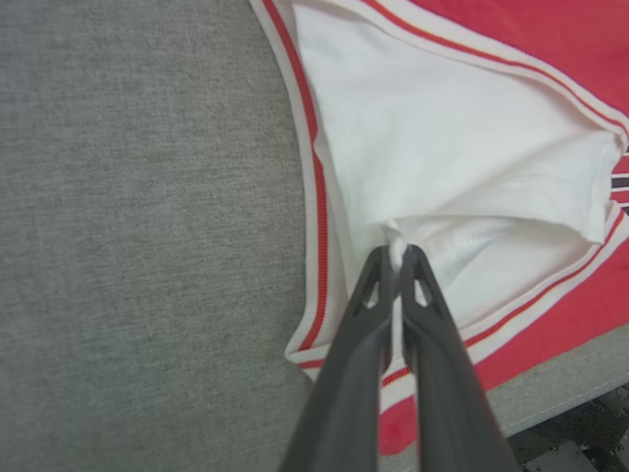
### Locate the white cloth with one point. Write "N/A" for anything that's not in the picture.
column 447, row 142

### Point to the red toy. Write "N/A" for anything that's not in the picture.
N/A

